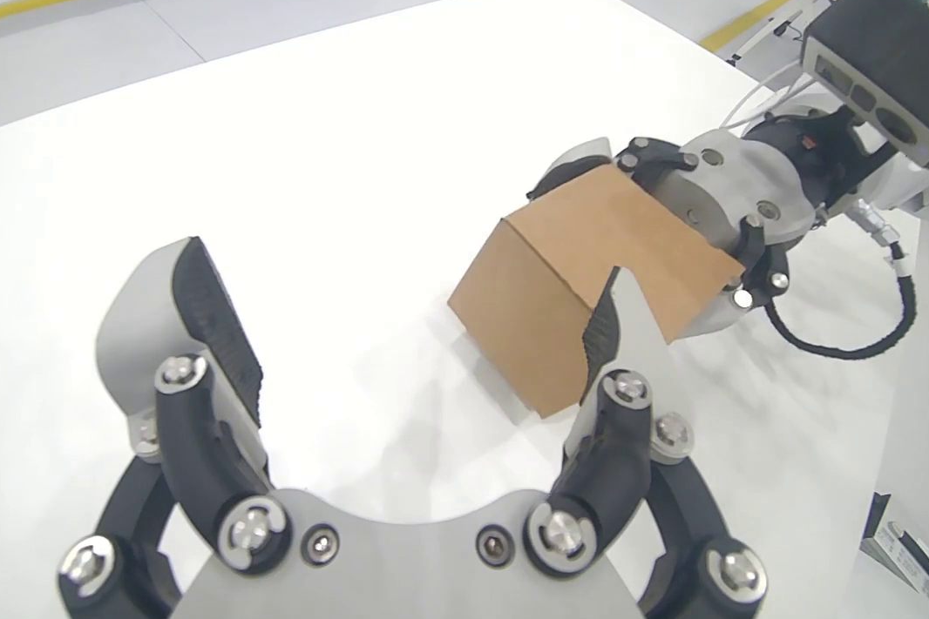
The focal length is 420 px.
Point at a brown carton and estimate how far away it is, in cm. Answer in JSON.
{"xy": [527, 295], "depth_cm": 18.4}
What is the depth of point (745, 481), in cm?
23.5
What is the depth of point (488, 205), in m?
0.327
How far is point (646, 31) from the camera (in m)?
0.574
